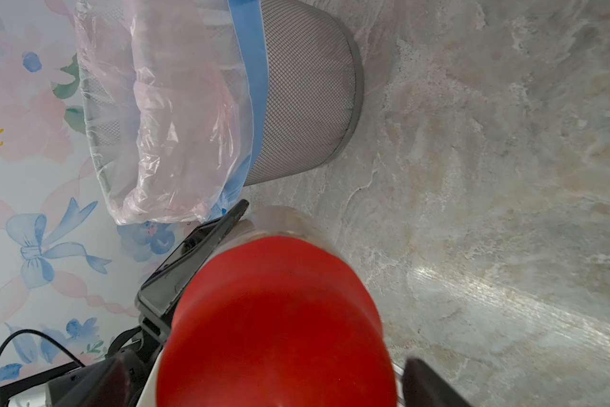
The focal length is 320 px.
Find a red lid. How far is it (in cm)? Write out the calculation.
Location: (276, 379)
Opposite edges: (161, 357), (389, 357)
Size in pixels = 389 − 161 = 228 px
Physical size ≈ 5.8 cm
Depth = focal length × physical size ÷ size in pixels = 320 × 5.8 ÷ 228 = 8.1 cm
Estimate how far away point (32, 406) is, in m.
0.34
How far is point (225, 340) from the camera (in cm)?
8.1
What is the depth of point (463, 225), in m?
0.34
